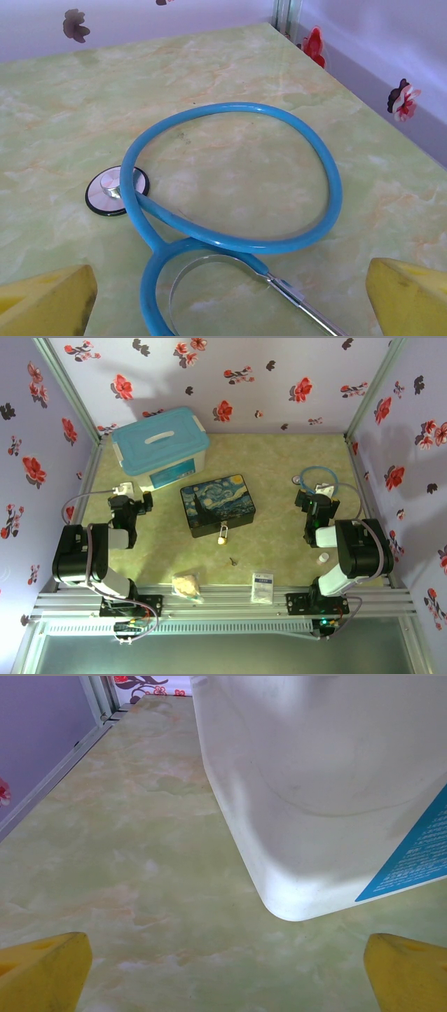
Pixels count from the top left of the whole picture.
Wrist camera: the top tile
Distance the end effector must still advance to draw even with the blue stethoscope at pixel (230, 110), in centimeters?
19.4 centimeters
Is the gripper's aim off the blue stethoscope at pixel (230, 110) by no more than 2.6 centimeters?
yes
